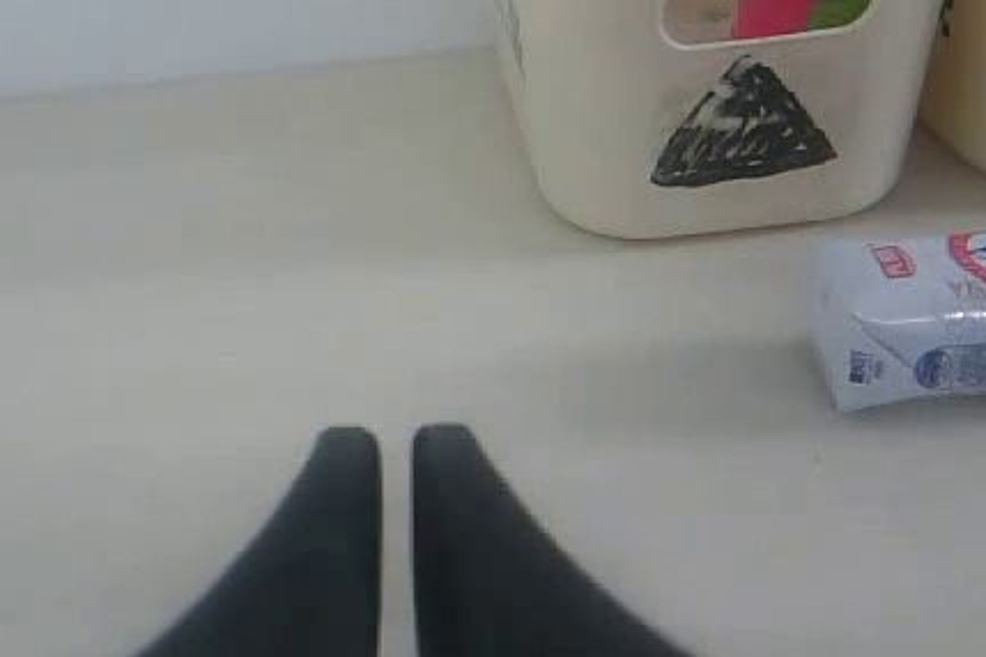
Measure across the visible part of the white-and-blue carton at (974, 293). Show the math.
Physical size ~ 5.2 cm
Opposite edges: (970, 232), (982, 393)
Apparent size = sqrt((982 - 970)**2 + (393 - 232)**2) = 161 px
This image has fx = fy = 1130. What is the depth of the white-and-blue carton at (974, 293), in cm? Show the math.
Distance = focal length * physical size / apparent size = 1130 * 5.2 / 161 = 36.5 cm
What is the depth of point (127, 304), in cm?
49.1
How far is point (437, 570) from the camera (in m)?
0.084
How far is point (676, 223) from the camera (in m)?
0.477
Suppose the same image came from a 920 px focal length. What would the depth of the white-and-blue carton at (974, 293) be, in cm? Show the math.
Distance = focal length * physical size / apparent size = 920 * 5.2 / 161 = 29.7 cm
